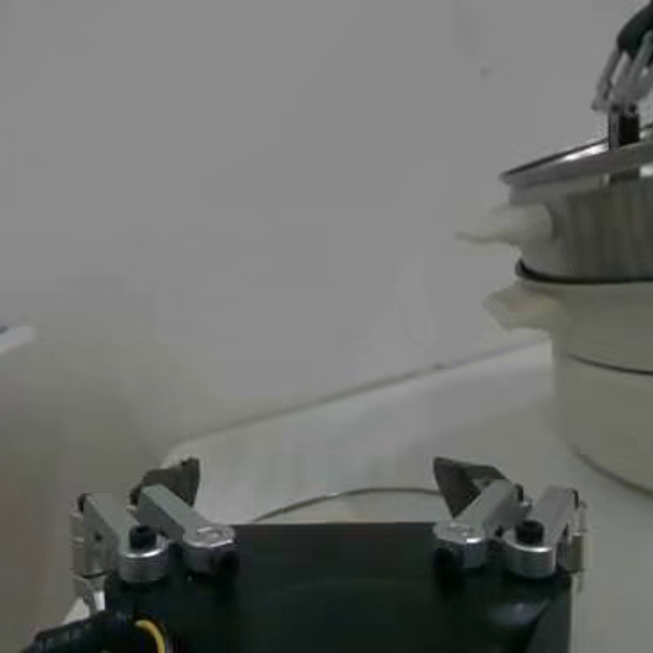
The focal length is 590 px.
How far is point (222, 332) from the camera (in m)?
0.744
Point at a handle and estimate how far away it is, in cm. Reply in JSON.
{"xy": [517, 226], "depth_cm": 37.1}
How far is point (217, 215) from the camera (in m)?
0.712
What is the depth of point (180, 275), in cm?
73.2
